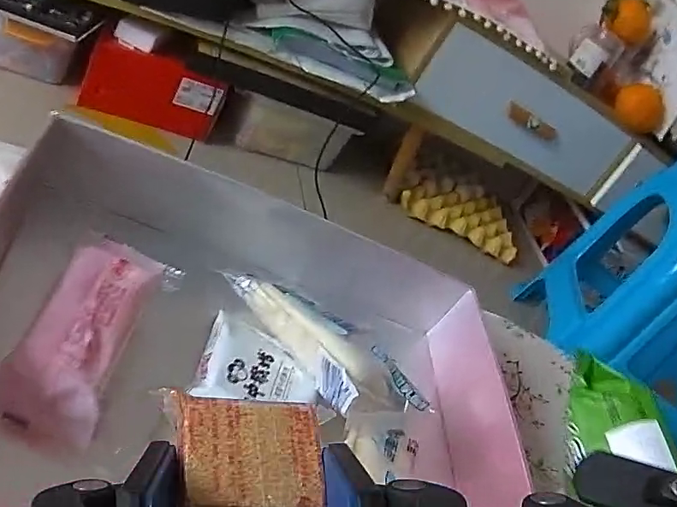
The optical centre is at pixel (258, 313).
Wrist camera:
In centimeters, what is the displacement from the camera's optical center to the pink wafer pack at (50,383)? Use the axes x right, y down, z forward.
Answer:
[-6.6, 2.5, 20.8]
